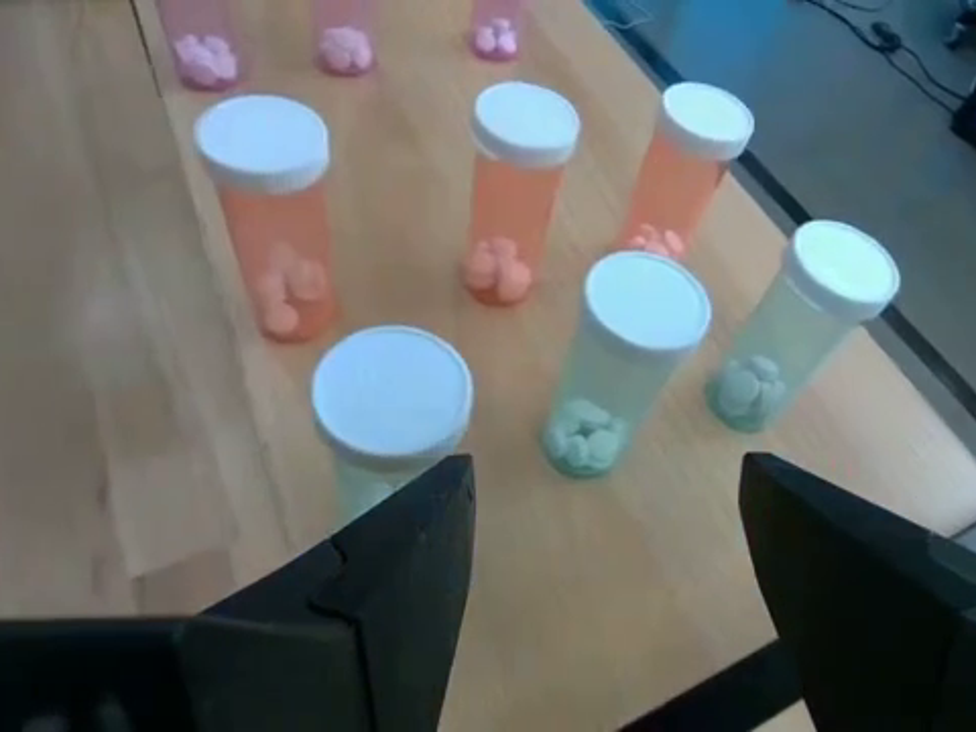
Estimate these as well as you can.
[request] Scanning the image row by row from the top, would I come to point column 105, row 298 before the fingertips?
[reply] Yes.
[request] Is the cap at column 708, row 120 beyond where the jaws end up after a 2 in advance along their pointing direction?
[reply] Yes
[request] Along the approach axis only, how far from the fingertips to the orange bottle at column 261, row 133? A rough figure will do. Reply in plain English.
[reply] The remaining forward travel before the fingers are even with the orange bottle at column 261, row 133 is 5 cm.
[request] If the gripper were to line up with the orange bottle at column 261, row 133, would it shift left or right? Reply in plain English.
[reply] The orange bottle at column 261, row 133 is positioned to the gripper's left.
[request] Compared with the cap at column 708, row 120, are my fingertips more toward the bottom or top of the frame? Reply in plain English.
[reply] The fingertips are closer to the bottom edge than the cap at column 708, row 120.
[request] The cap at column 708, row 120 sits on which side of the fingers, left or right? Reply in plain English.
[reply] In this image, the cap at column 708, row 120 sits on the gripper's right.
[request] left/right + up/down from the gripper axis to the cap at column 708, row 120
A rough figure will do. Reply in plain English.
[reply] The sideways and vertical offset from the gripper's axis to the cap at column 708, row 120 is 3 cm to the right and 5 cm up.
